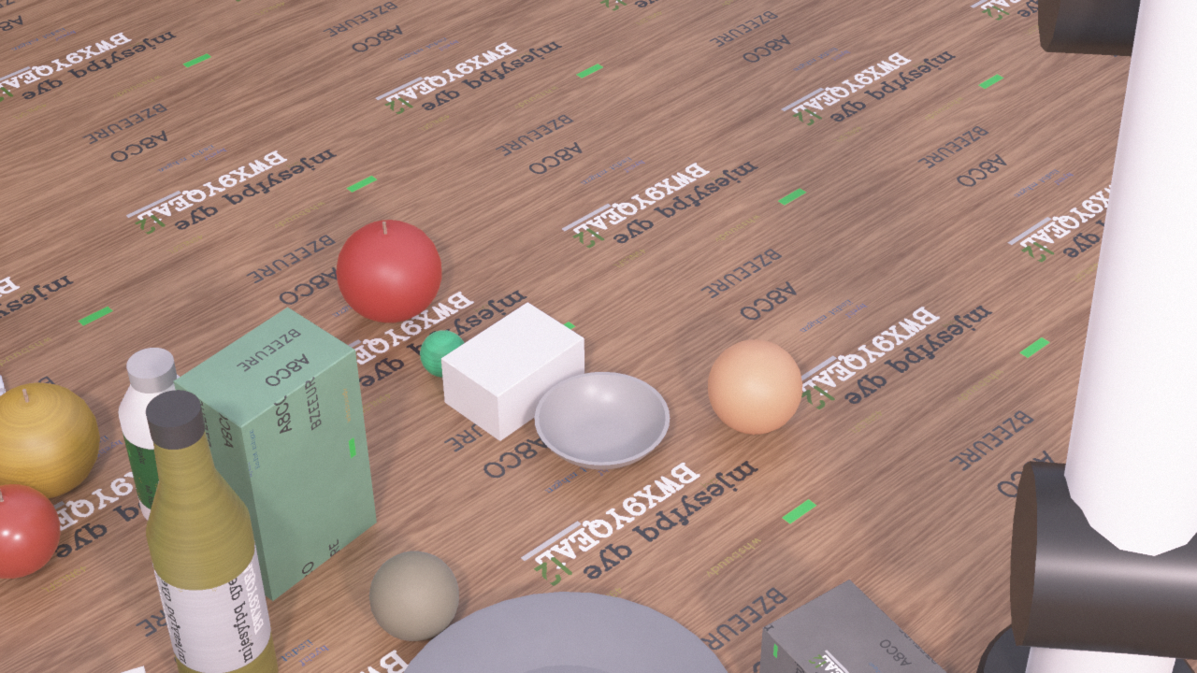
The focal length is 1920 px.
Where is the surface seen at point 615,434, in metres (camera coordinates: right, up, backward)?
(0.012, -0.069, -1.361)

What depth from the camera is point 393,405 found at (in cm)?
139.2

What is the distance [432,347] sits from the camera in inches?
54.80

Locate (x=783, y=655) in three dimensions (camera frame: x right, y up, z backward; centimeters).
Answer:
(10.9, -18.8, -112.9)

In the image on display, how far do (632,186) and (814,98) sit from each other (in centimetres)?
20.4

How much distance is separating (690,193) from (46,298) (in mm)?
519

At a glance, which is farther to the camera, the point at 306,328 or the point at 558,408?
the point at 558,408

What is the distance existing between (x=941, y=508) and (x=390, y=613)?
38.5 cm

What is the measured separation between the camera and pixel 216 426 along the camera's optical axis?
1171 millimetres

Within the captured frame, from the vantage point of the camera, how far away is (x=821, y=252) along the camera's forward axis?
1.520 metres

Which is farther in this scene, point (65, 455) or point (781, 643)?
point (65, 455)

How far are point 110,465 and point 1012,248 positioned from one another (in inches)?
27.99

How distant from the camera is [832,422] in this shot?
1.373 metres

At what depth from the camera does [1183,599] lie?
1.018 metres

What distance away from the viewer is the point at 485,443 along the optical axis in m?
1.361

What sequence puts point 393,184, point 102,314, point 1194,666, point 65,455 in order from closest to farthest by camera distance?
point 1194,666 → point 65,455 → point 102,314 → point 393,184

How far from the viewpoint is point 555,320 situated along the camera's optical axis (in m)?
1.461
